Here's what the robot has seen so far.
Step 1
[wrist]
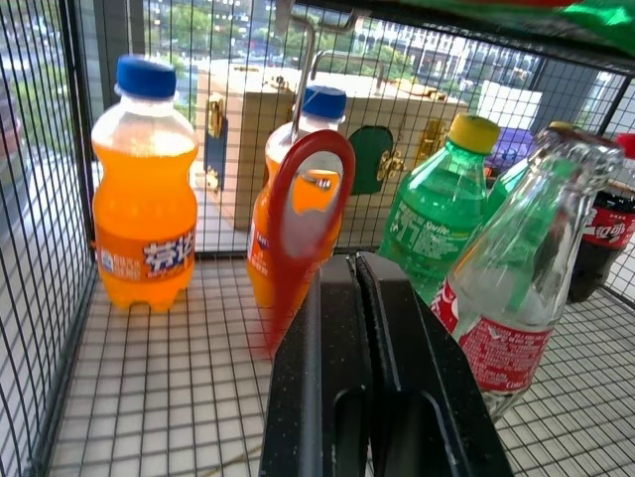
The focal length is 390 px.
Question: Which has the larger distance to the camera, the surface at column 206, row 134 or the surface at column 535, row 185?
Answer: the surface at column 206, row 134

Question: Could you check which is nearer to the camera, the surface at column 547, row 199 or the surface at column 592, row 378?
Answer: the surface at column 547, row 199

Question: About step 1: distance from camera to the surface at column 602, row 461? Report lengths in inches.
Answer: about 10 inches

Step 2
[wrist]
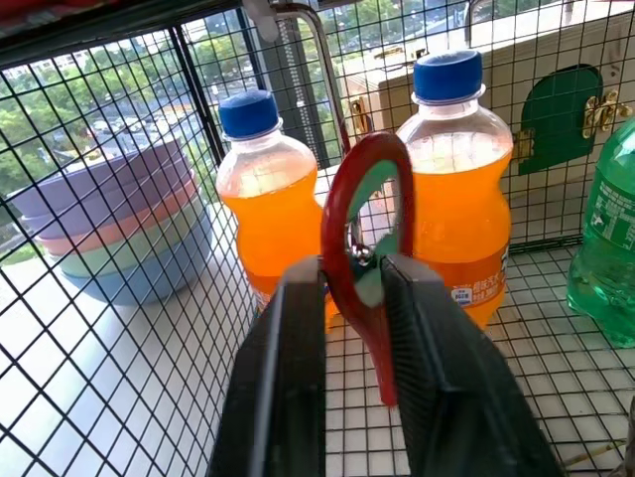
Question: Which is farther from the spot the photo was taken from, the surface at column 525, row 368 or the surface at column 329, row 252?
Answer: the surface at column 525, row 368

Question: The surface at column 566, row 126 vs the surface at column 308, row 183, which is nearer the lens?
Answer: the surface at column 308, row 183

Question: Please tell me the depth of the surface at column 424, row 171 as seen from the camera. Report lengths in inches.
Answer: about 7 inches

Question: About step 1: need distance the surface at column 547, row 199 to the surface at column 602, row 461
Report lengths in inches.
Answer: about 8 inches

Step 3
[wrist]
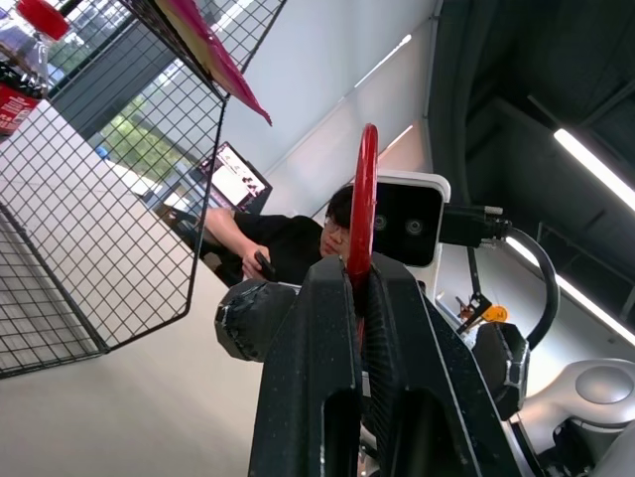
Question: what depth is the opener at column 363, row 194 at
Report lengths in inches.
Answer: about 3 inches

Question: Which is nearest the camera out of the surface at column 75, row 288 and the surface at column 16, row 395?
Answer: the surface at column 16, row 395

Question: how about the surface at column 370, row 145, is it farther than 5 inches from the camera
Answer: no

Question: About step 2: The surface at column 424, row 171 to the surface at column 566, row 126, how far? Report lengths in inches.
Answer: about 9 inches

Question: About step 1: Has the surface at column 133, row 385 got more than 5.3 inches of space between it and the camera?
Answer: yes

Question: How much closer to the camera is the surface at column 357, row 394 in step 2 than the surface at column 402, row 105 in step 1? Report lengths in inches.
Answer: 8 inches

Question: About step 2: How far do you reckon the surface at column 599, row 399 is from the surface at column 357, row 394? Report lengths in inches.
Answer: about 5 inches

